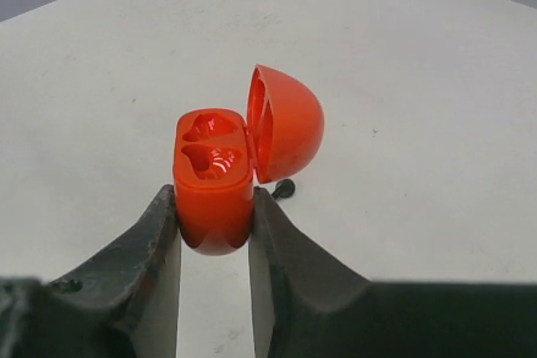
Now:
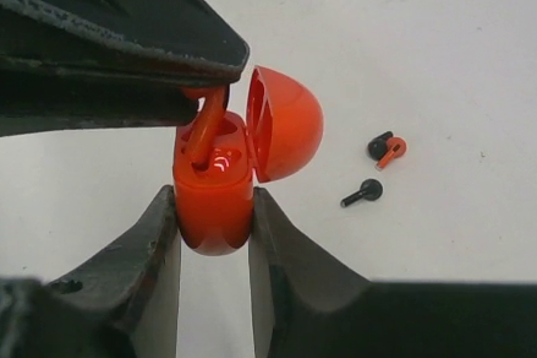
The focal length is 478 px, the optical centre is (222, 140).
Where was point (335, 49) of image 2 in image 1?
[229, 78]
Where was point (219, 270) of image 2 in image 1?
hidden
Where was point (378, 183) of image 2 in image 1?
[289, 182]
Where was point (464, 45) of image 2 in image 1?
[339, 46]
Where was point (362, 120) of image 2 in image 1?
hidden
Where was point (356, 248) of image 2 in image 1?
hidden
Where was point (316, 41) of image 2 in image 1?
[210, 76]
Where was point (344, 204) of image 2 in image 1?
hidden
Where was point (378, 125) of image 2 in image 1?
hidden
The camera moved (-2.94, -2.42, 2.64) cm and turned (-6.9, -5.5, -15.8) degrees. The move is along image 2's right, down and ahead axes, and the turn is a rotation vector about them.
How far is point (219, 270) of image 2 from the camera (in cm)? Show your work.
Match in image 1: hidden, so can't triangulate
Depth by eye ~ 30.6 cm
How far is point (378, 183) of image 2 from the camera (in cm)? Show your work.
Match in image 1: (289, 182)
Lens distortion: small
With the camera's turn undone = (289, 182) rotated by (6.9, 5.5, 15.8) degrees = (329, 148)
Parallax in x = 329 - 378 = -49 px
Pixels from centre = 329 - 222 = 107 px
Depth = (focal length * move right - pixels from centre * move ahead) / parallax = (478 * (-2.94) - 107 * 2.64) / (-49) = (-1405.32 - 282.48) / (-49) = -1687.8 / (-49) = 34.4 cm
